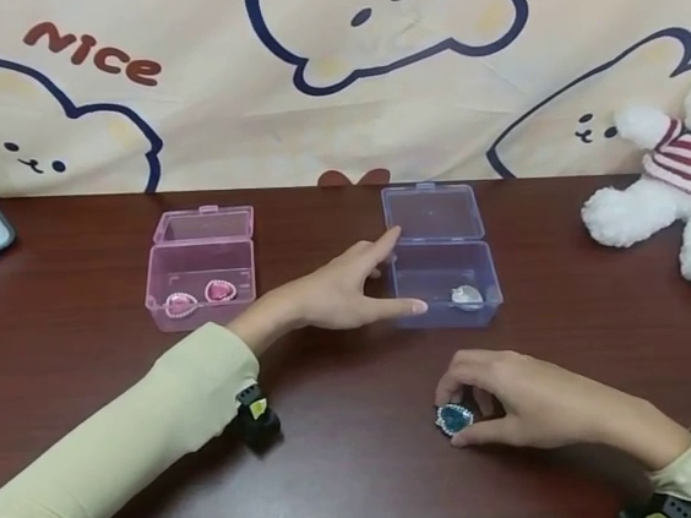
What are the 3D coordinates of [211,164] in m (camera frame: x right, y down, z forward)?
(-0.151, -0.119, 0.661)

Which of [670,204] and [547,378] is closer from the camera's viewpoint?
[547,378]

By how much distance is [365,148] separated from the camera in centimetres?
66.1

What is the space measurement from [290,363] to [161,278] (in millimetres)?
164

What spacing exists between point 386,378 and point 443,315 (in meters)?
0.09

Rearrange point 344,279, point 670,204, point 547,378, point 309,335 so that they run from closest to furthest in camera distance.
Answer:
point 547,378, point 344,279, point 309,335, point 670,204

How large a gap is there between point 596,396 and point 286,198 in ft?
1.36

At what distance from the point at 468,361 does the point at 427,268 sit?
162 mm

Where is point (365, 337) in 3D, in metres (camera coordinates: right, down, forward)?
(0.019, 0.084, 0.566)

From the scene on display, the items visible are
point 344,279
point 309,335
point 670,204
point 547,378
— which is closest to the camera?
point 547,378

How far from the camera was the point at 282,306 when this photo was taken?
1.495 feet

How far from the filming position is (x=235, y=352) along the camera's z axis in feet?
1.40

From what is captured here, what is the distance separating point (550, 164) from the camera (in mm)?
720

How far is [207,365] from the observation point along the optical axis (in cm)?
41.3

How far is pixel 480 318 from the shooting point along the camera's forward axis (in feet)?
1.88

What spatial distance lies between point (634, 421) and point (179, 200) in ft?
1.71

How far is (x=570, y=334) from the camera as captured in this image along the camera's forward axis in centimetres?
56.6

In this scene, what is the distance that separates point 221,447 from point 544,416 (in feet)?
0.85

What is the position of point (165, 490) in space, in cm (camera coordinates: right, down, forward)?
(-14.3, 20.4, 45.9)

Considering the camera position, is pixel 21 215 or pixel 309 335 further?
pixel 21 215

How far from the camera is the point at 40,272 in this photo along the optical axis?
1.964 ft

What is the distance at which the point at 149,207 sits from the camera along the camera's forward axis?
0.67 meters
